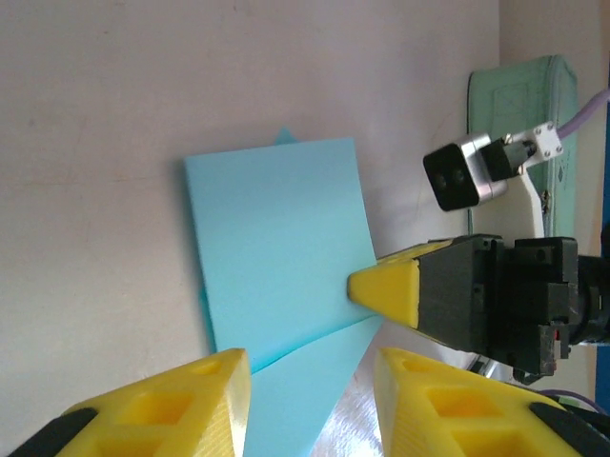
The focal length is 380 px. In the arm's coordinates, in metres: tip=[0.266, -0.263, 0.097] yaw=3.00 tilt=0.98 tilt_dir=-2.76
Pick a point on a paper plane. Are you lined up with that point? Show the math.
Paper plane: pixel (275, 247)
Where the gripper would land if lowered straight down: (142, 316)
Error right in the image ≈ 0.063 m
Error up in the image ≈ 0.024 m
Image right, in the arm's axes = (cos(yaw), sin(yaw)) = (cos(3.00), sin(3.00)) = (-0.990, 0.141)
Image up, in the arm's axes = (-sin(yaw), cos(yaw)) = (-0.141, -0.990)
Move = error right × image right + error up × image up = 0.063 × (-0.990, 0.141) + 0.024 × (-0.141, -0.990) = (-0.066, -0.015) m
Goal = tip + move = (0.266, -0.263) + (-0.066, -0.015) = (0.200, -0.278) m
Distance to move = √((-0.066)² + (-0.015)²) = 0.068 m
Lined up (within 0.02 m)? 0.068 ≥ 0.02, so no
